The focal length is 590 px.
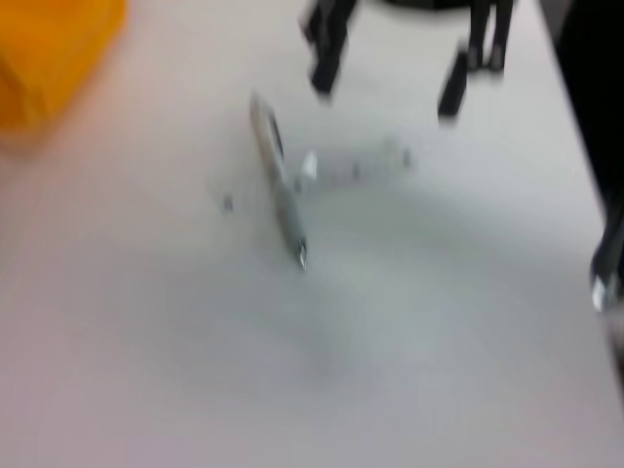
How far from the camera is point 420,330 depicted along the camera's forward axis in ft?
1.083

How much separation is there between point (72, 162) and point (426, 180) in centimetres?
22.1

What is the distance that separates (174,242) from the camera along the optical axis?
32.5cm

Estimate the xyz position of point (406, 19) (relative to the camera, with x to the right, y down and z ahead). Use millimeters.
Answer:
(84, -182, 503)

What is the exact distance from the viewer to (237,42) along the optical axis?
435mm

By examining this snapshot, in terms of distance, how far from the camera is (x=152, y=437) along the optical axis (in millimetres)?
266

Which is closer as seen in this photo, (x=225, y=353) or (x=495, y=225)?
(x=225, y=353)

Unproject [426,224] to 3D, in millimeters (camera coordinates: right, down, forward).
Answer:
(77, -7, 376)

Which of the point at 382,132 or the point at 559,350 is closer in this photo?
the point at 559,350

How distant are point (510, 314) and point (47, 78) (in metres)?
0.289

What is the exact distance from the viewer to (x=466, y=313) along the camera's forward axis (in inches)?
13.55

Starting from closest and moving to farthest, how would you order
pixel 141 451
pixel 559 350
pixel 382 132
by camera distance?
pixel 141 451, pixel 559 350, pixel 382 132

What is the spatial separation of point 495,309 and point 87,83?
287mm

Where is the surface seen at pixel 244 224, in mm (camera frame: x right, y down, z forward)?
(-36, -7, 343)

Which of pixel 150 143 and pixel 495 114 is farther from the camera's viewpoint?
pixel 495 114

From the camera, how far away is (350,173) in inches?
15.15

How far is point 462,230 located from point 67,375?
24.4 cm

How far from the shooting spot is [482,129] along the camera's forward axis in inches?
17.51

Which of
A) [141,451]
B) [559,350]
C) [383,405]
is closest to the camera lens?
[141,451]

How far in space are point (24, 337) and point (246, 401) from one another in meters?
0.107

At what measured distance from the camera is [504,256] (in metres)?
0.376

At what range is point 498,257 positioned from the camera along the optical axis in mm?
374

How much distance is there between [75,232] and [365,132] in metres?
0.199
